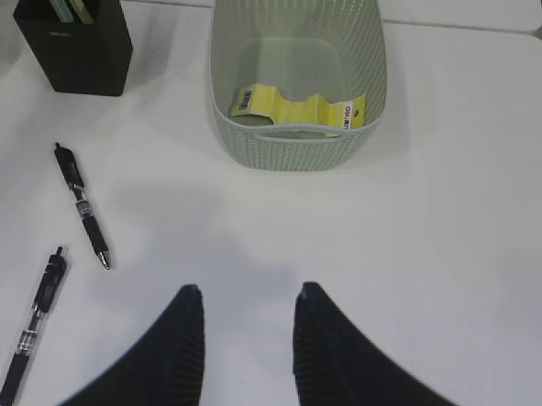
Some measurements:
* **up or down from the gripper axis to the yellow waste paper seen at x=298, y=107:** down
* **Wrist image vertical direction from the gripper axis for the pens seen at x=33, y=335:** down
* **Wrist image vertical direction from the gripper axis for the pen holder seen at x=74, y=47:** up
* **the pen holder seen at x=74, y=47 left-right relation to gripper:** left
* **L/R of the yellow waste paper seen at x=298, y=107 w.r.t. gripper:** right
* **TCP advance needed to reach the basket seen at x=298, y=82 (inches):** 16.0
